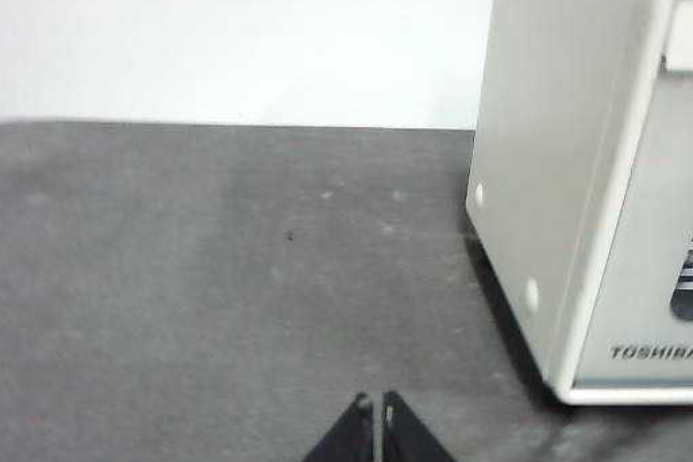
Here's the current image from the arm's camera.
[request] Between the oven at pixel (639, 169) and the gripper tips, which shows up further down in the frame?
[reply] the gripper tips
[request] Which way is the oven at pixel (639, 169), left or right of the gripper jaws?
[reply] right
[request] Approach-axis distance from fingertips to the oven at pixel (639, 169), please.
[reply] 12.1 cm
